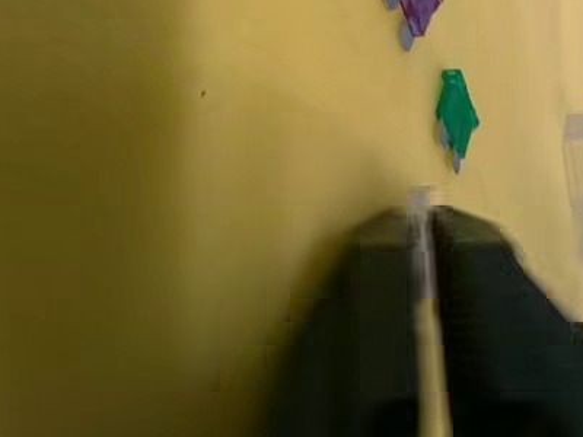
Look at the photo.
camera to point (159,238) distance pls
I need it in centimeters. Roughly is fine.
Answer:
Approximately 6 centimeters.
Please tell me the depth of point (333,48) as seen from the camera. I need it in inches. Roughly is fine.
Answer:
Its depth is about 4 inches.
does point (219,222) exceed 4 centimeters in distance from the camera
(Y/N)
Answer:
Y
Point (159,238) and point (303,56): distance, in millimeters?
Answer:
It comes to 37 millimeters.
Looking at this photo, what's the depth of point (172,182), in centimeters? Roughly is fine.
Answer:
Point (172,182) sits about 6 centimeters away.
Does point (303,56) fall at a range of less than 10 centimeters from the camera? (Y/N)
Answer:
Y
